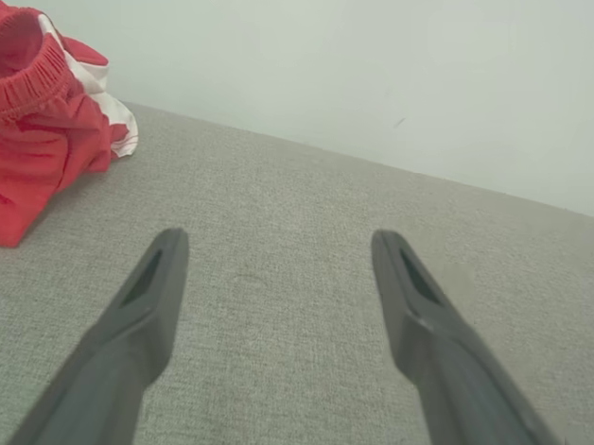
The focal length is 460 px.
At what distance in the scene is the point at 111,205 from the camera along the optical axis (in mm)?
288

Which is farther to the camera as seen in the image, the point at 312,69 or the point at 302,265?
the point at 312,69

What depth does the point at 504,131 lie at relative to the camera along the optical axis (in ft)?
2.257

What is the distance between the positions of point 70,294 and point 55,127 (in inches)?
3.49

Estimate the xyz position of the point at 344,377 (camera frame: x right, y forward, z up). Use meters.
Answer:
(0.024, 0.234, -0.079)

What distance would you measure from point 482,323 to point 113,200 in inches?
9.86

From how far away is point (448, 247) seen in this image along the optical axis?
367 millimetres

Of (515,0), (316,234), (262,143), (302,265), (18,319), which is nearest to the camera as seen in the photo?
(18,319)

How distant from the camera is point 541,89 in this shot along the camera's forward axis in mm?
659

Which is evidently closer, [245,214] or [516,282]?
[245,214]

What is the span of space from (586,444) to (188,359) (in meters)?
0.217

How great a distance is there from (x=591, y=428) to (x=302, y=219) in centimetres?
21.2

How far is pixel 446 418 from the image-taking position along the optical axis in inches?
2.84

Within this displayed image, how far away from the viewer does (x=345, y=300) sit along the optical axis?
10.90 inches

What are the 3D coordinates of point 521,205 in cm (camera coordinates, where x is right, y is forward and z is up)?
(23.8, 50.2, 1.8)

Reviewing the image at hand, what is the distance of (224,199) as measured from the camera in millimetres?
329

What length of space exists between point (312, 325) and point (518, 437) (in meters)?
0.195

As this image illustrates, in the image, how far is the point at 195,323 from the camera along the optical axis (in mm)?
233

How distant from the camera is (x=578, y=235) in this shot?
18.68 inches

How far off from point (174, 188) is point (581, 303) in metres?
0.314

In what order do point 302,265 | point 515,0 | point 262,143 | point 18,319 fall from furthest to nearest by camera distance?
point 515,0, point 262,143, point 302,265, point 18,319

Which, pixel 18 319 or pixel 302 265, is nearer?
pixel 18 319

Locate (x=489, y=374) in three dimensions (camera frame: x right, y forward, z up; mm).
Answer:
(30, 72, -24)
